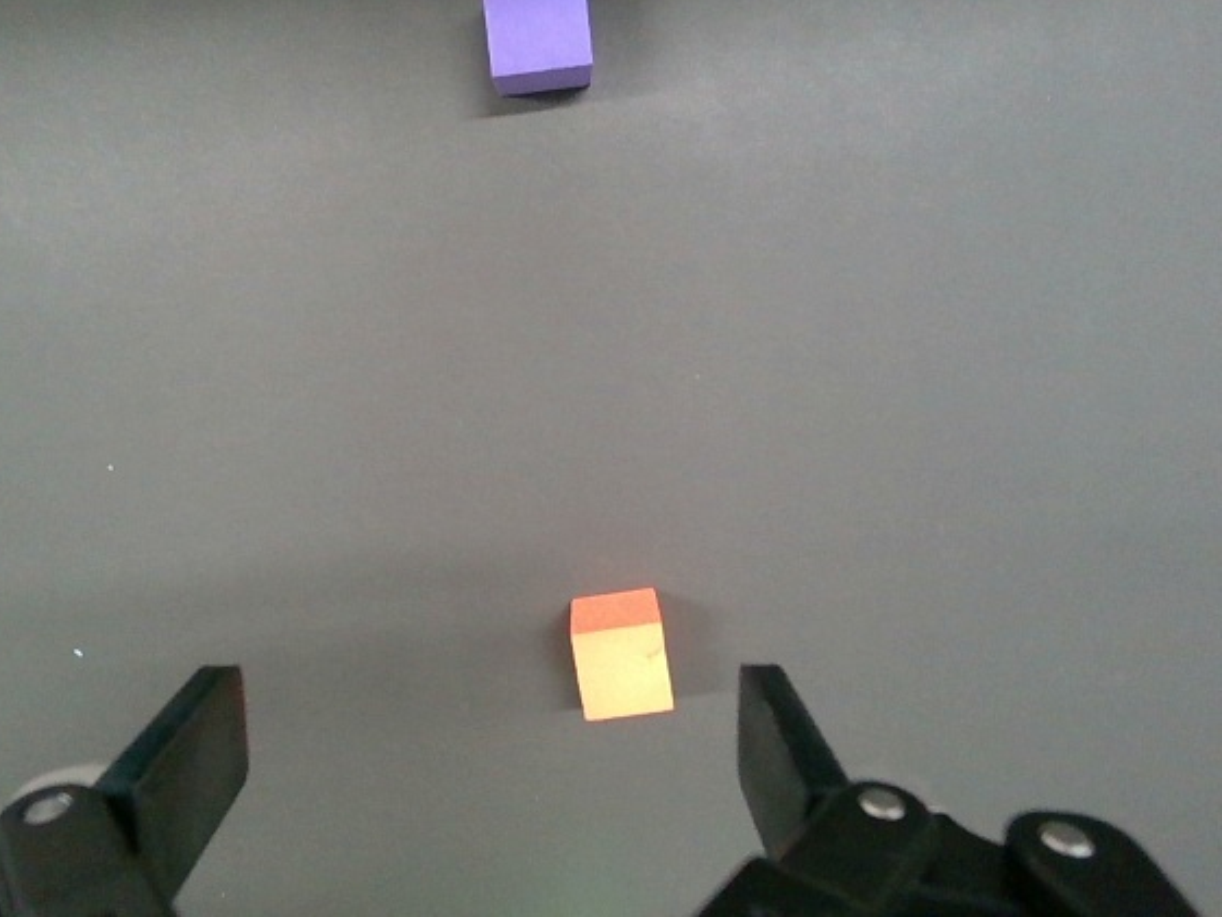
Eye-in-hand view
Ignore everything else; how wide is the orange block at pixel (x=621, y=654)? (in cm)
about 6.3 centimetres
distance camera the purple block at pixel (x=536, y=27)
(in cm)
about 51.4 centimetres
